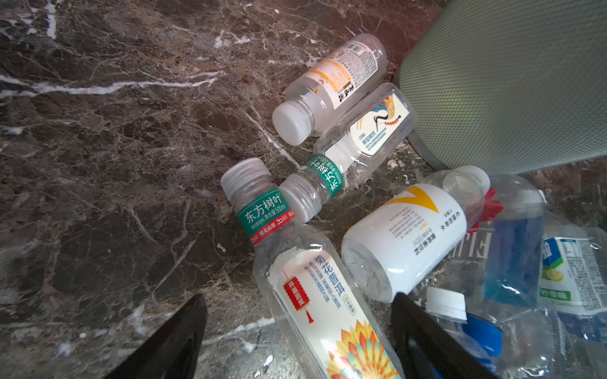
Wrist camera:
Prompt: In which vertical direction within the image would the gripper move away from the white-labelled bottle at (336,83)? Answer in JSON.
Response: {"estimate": "down"}

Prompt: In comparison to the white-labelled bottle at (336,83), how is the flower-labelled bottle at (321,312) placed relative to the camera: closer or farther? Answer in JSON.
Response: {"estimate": "closer"}

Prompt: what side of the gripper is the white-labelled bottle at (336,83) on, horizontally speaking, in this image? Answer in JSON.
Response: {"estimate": "right"}

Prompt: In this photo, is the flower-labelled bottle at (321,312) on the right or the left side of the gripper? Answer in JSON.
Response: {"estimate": "right"}

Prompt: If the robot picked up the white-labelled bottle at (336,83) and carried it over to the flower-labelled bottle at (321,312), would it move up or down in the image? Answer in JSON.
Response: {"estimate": "down"}

